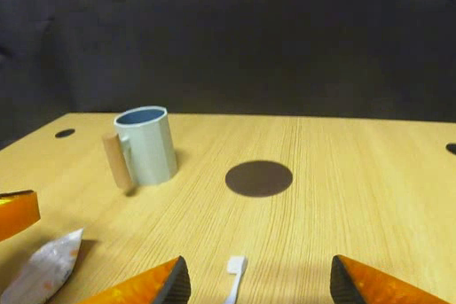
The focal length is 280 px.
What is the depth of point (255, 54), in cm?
54.2
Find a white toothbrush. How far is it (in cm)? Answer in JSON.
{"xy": [236, 267], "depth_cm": 24.7}
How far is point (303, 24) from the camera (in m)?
0.49
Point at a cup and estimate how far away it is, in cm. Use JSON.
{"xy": [137, 147], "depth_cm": 36.1}
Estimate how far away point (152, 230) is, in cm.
30.4
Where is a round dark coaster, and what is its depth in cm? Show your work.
Position in the image: (259, 178)
Endpoints: (225, 178), (292, 178)
Size in pixels = 292 − 225 = 67 px
True size ≈ 9.5 cm
Distance from the camera = focal length × true size / size in pixels = 280 × 9.5 / 67 = 39.7 cm
